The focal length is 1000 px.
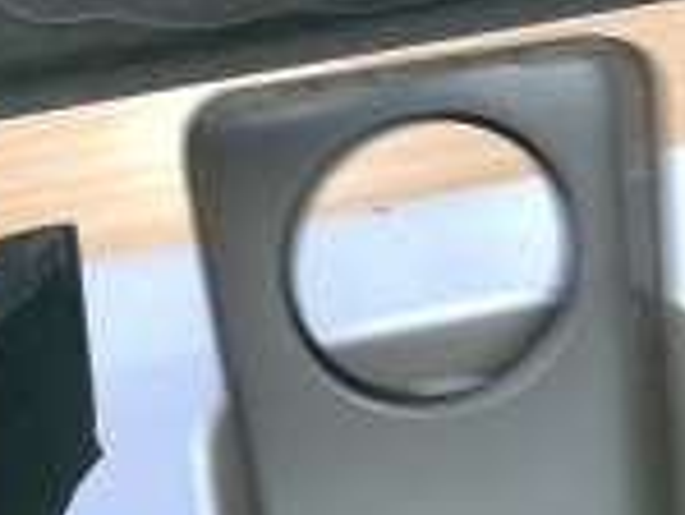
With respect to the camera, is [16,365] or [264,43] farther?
[264,43]

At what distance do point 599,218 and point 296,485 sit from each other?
7.1 cm

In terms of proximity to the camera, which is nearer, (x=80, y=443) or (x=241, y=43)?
(x=80, y=443)

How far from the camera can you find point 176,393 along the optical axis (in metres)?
0.290

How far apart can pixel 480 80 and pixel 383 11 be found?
130.0cm

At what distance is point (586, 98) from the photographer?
165mm

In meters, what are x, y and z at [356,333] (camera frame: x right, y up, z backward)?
(0.003, -0.014, -0.182)

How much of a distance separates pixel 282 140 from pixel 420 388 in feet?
0.180

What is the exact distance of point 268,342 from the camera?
0.559ft

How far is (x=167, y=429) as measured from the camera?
0.283 metres

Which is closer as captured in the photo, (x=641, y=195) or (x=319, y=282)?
(x=641, y=195)

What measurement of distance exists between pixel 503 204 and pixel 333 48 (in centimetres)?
109.0

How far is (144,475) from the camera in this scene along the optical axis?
275 mm

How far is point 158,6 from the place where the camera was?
145.0 centimetres

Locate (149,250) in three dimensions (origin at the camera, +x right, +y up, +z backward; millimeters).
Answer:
(-66, 3, -346)

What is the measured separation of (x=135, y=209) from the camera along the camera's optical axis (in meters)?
0.360

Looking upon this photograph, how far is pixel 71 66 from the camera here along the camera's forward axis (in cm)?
137.9

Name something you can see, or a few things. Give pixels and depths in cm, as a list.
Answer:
- case (452,462): 18.2 cm
